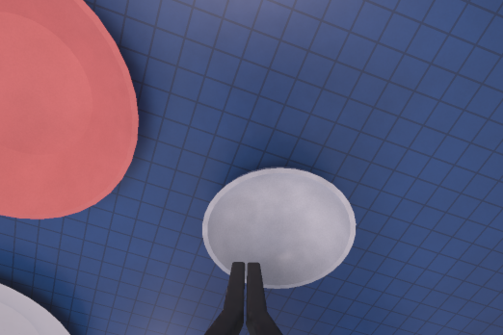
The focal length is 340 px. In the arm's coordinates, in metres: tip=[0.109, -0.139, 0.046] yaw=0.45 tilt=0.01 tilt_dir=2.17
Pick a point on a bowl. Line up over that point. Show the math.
Bowl: at (279, 225)
Going straight down, the gripper lands at: (248, 178)
Error right in the picture ≈ 0.021 m
Error up in the picture ≈ -0.047 m
Picture right, in the arm's axes = (cos(yaw), sin(yaw)) = (cos(0.45), sin(0.45)) = (0.900, 0.435)
Picture up, in the arm's axes = (-sin(yaw), cos(yaw)) = (-0.435, 0.900)
Move = error right * picture right + error up * picture up = 0.021 * (0.900, 0.435) + (-0.047) * (-0.435, 0.900) = (0.039, -0.033) m
Goal = tip + move = (0.109, -0.139) + (0.039, -0.033) = (0.148, -0.172) m
Length of the move = sqrt(0.039^2 + (-0.033)^2) = 0.051 m
Lined up before moving (within 0.02 m)? 0.051 >= 0.02, so no
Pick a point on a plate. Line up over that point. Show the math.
Plate: at (22, 86)
Going straight down, the gripper lands at: (248, 178)
Error right in the picture ≈ -0.122 m
Error up in the picture ≈ 0.042 m
Picture right, in the arm's axes = (cos(yaw), sin(yaw)) = (cos(0.45), sin(0.45)) = (0.900, 0.435)
Picture up, in the arm's axes = (-sin(yaw), cos(yaw)) = (-0.435, 0.900)
Move = error right * picture right + error up * picture up = -0.122 * (0.900, 0.435) + 0.042 * (-0.435, 0.900) = (-0.128, -0.015) m
Goal = tip + move = (0.109, -0.139) + (-0.128, -0.015) = (-0.019, -0.154) m
Length of the move = sqrt((-0.128)^2 + (-0.015)^2) = 0.129 m
Lined up before moving (within 0.02 m)? 0.129 >= 0.02, so no
